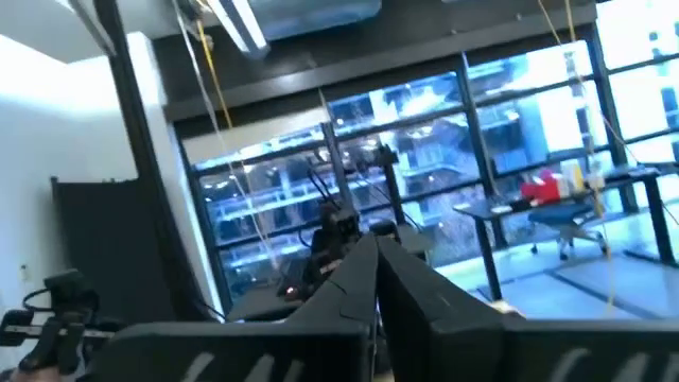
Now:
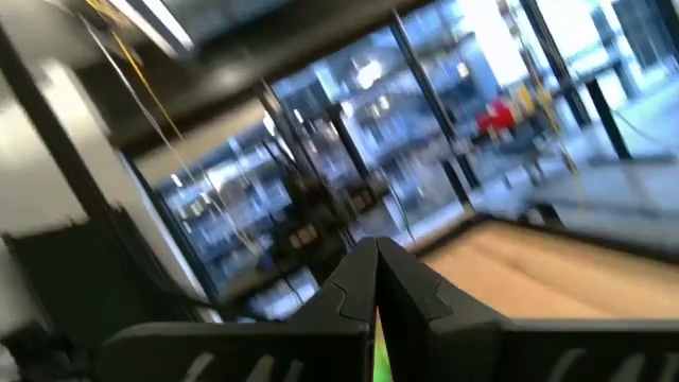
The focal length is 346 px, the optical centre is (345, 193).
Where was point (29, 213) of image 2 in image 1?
[77, 165]
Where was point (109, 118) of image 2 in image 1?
[170, 92]
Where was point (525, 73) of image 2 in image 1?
[580, 144]
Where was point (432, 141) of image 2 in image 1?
[467, 185]
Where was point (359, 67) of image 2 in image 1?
[413, 94]
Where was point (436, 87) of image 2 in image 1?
[484, 132]
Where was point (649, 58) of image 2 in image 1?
out of view
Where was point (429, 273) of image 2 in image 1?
on the gripper
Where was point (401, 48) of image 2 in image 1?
[461, 89]
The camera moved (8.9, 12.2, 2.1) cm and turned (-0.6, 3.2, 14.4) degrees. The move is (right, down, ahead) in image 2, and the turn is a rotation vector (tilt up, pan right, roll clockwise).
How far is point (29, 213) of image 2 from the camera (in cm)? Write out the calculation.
In image 1: (77, 165)
Lens distortion: small
Corrected for the turn = (77, 165) rotated by (0.6, -3.2, -14.4) degrees = (46, 233)
Disparity in y = 233 - 213 = 20 px
Pixels from centre = 233 - 193 = 40 px
Depth = (focal length × move down - pixels from centre × move ahead) / disparity = (346 × 12.2 - 40 × 2.1) / 20 = (4221.2 - 84) / 20 = 4137.2 / 20 = 206.9 cm
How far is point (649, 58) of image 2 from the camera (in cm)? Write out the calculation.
In image 1: out of view, so can't triangulate
Depth ≈ 289.0 cm
